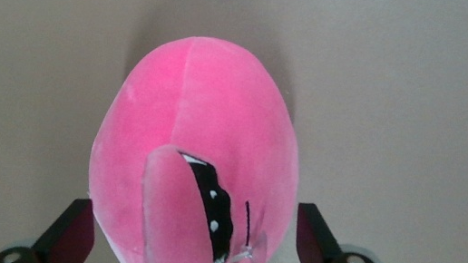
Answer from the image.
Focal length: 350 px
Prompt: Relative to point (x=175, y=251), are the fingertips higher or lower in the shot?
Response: Higher.

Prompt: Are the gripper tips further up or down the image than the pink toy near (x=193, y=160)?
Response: Down.

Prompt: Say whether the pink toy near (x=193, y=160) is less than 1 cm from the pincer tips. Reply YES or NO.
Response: NO.

